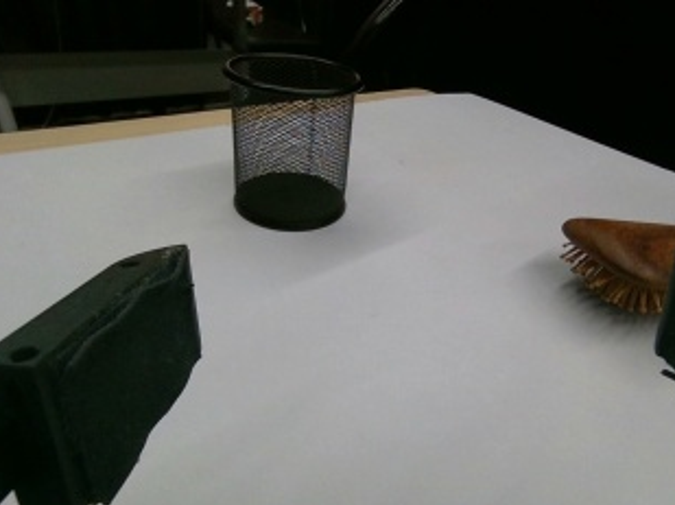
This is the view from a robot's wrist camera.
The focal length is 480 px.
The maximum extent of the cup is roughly 12.5 centimeters.
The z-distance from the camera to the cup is 27.3 centimeters.
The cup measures 7.6 centimeters across.
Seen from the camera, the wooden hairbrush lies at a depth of 28.9 centimeters.
